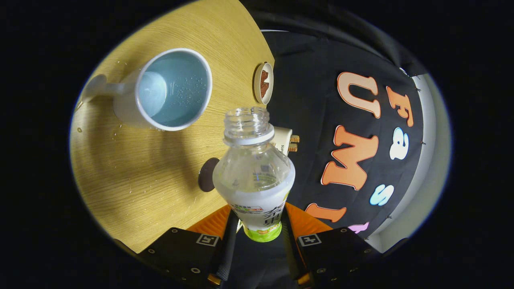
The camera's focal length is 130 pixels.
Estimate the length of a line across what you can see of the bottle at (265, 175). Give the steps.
True size ≈ 5.6 cm
Endpoints: (216, 165), (293, 181)
Size in pixels = sqrt((293 - 216)^2 + (181 - 165)^2) = 79 px
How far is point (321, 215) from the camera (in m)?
0.65
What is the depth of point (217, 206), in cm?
41.6
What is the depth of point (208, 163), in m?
0.34
